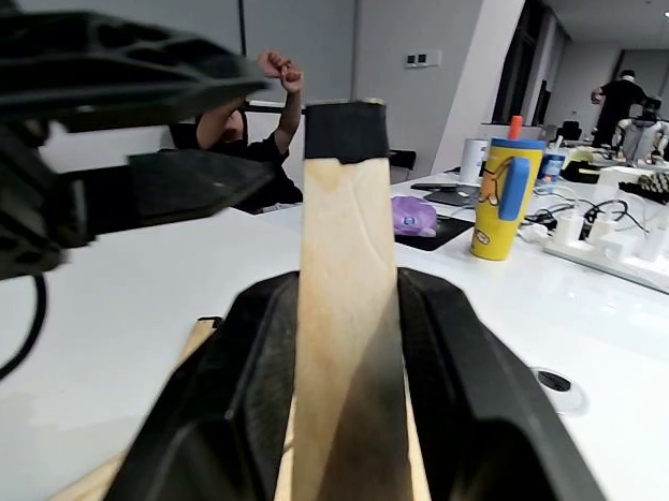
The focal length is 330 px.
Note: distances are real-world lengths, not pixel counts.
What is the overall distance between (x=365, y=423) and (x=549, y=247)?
698mm

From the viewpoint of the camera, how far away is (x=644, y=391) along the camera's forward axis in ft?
0.98

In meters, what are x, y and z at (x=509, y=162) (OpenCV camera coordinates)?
(0.277, -0.139, 0.523)

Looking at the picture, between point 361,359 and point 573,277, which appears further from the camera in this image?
point 573,277

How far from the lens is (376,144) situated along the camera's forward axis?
0.10 meters

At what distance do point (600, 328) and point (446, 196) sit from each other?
70.6cm

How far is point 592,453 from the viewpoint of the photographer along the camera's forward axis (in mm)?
235

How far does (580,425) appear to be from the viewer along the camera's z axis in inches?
10.15

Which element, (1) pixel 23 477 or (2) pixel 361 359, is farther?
(1) pixel 23 477

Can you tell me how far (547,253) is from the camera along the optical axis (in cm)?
64.4

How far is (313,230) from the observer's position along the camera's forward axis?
0.309 ft

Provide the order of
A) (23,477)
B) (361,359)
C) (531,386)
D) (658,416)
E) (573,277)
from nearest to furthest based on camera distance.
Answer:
(531,386) → (361,359) → (23,477) → (658,416) → (573,277)

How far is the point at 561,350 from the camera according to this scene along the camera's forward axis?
35.2 centimetres

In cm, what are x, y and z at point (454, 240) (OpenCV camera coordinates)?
(25.6, -2.0, 69.3)

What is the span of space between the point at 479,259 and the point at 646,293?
24.8 cm

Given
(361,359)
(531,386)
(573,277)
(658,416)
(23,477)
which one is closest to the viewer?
(531,386)

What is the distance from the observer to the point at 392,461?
7.2 cm

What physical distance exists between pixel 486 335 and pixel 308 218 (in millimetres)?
57

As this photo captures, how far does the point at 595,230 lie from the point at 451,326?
0.71 meters

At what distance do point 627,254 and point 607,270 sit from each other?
39mm

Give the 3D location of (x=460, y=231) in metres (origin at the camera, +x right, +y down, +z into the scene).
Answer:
(0.287, -0.044, 0.745)

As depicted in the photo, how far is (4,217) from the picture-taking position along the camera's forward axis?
10.4 centimetres

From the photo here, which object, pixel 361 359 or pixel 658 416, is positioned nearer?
pixel 361 359
